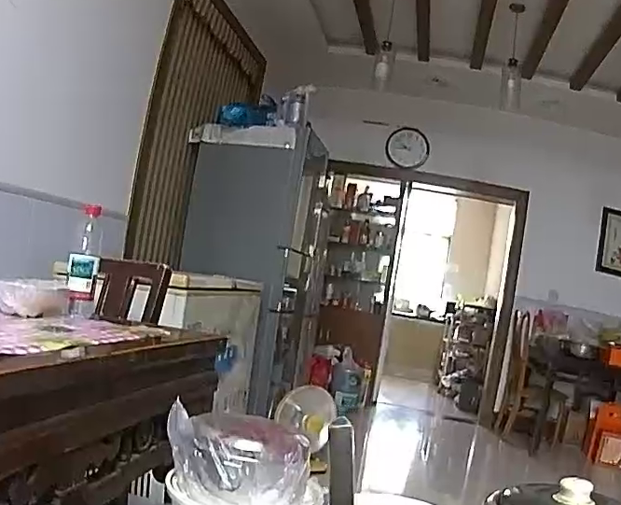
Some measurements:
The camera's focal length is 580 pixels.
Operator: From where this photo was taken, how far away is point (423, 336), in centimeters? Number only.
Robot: 507.5
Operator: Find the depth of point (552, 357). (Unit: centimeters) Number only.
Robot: 391.1
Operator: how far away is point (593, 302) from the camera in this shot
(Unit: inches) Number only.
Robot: 174.6
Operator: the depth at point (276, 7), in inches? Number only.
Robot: 141.9
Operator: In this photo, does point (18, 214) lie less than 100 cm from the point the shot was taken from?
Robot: no
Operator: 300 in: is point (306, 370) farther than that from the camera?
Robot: no
